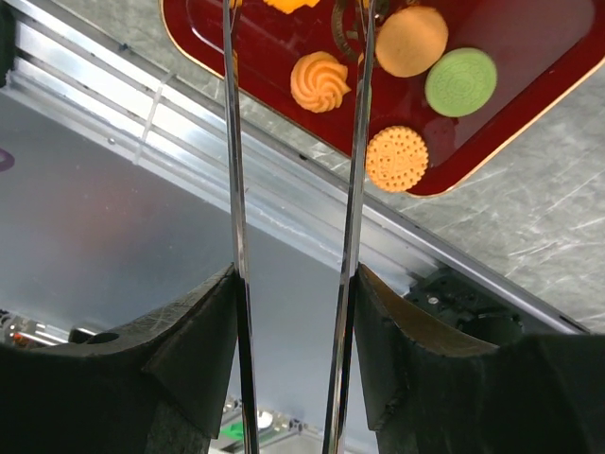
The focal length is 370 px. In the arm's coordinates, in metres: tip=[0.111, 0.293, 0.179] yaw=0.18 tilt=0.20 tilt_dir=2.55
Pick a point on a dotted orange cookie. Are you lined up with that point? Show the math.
Dotted orange cookie: pixel (398, 153)
Going straight down, the gripper lands at: (336, 105)
Gap right in the picture ≈ 0.047 m
Gap up in the picture ≈ -0.031 m
Picture right, in the arm's axes = (cos(yaw), sin(yaw)) = (cos(0.18), sin(0.18)) = (0.984, 0.179)
Picture up, in the arm's axes = (-sin(yaw), cos(yaw)) = (-0.179, 0.984)
Move = gap right · picture right + gap up · picture up = 0.047 · (0.984, 0.179) + (-0.031) · (-0.179, 0.984) = (0.052, -0.022) m
New position = tip + move = (0.111, 0.293) + (0.052, -0.022) = (0.163, 0.271) m
Distance to move = √(0.052² + (-0.022)²) = 0.056 m
Lined up (within 0.02 m)? 0.056 ≥ 0.02, so no
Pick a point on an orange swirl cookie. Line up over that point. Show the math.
Orange swirl cookie: pixel (318, 78)
Going straight down, the gripper lands at: (336, 105)
Gap right in the picture ≈ -0.014 m
Gap up in the picture ≈ 0.020 m
Picture right, in the arm's axes = (cos(yaw), sin(yaw)) = (cos(0.18), sin(0.18)) = (0.984, 0.179)
Picture up, in the arm's axes = (-sin(yaw), cos(yaw)) = (-0.179, 0.984)
Move = gap right · picture right + gap up · picture up = -0.014 · (0.984, 0.179) + 0.020 · (-0.179, 0.984) = (-0.017, 0.017) m
New position = tip + move = (0.111, 0.293) + (-0.017, 0.017) = (0.094, 0.310) m
Distance to move = √((-0.017)² + 0.017²) = 0.024 m
Lined up before moving (within 0.02 m)? 0.024 ≥ 0.02, so no
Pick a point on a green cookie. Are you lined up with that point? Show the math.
Green cookie: pixel (463, 79)
Going straight down, the gripper lands at: (336, 105)
Gap right in the picture ≈ 0.082 m
Gap up in the picture ≈ 0.022 m
Picture right, in the arm's axes = (cos(yaw), sin(yaw)) = (cos(0.18), sin(0.18)) = (0.984, 0.179)
Picture up, in the arm's axes = (-sin(yaw), cos(yaw)) = (-0.179, 0.984)
Move = gap right · picture right + gap up · picture up = 0.082 · (0.984, 0.179) + 0.022 · (-0.179, 0.984) = (0.077, 0.036) m
New position = tip + move = (0.111, 0.293) + (0.077, 0.036) = (0.188, 0.329) m
Distance to move = √(0.077² + 0.036²) = 0.085 m
Lined up (within 0.02 m)? 0.085 ≥ 0.02, so no
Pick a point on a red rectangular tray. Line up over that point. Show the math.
Red rectangular tray: pixel (544, 44)
Going straight down, the gripper lands at: (336, 105)
Gap right in the picture ≈ 0.127 m
Gap up in the picture ≈ 0.043 m
Picture right, in the arm's axes = (cos(yaw), sin(yaw)) = (cos(0.18), sin(0.18)) = (0.984, 0.179)
Picture up, in the arm's axes = (-sin(yaw), cos(yaw)) = (-0.179, 0.984)
Move = gap right · picture right + gap up · picture up = 0.127 · (0.984, 0.179) + 0.043 · (-0.179, 0.984) = (0.117, 0.065) m
New position = tip + move = (0.111, 0.293) + (0.117, 0.065) = (0.228, 0.358) m
Distance to move = √(0.117² + 0.065²) = 0.134 m
Lined up before moving (within 0.02 m)? 0.134 ≥ 0.02, so no
